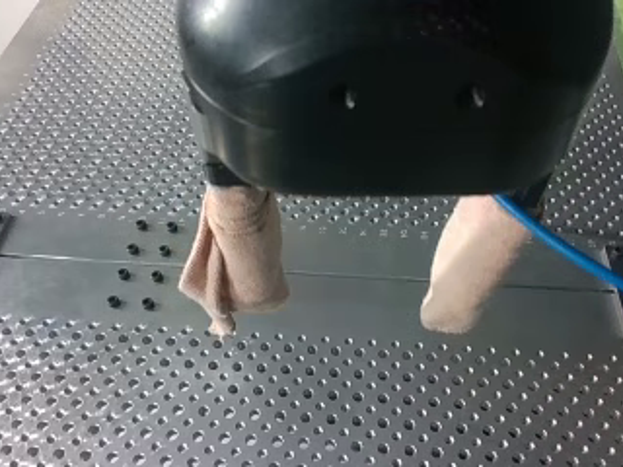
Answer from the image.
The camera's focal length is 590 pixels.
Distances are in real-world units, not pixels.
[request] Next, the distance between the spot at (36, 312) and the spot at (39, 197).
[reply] 14.5 cm.
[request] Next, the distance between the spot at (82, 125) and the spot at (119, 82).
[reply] 8.6 cm.
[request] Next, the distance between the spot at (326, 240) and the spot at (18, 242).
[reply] 29.4 cm.
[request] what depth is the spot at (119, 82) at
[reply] 74.2 cm.
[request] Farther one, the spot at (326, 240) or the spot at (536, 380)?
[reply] The spot at (326, 240).
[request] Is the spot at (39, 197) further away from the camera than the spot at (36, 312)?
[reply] Yes.
